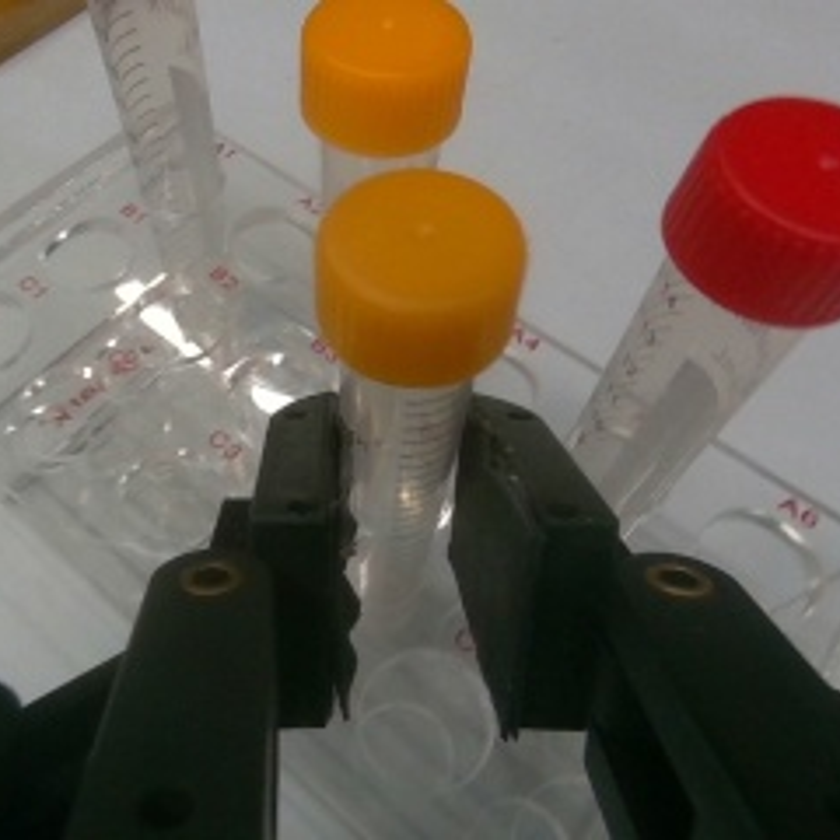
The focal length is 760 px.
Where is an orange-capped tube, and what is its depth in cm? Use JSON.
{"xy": [383, 47], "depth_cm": 8.8}
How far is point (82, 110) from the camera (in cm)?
26.7
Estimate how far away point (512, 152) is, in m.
0.255
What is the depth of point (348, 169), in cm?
9.7
